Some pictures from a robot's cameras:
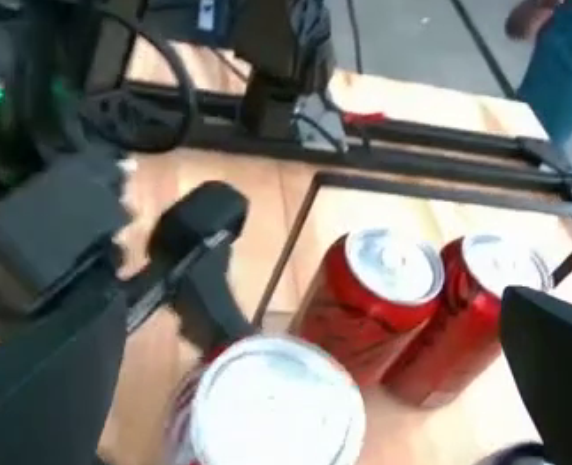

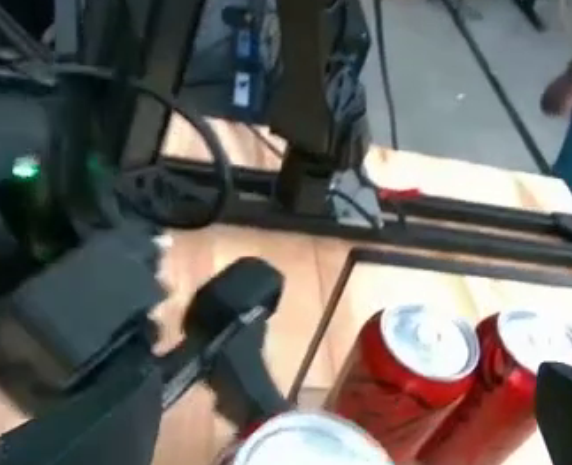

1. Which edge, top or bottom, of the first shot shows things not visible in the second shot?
bottom
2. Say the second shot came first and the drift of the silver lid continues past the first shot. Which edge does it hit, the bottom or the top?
the top
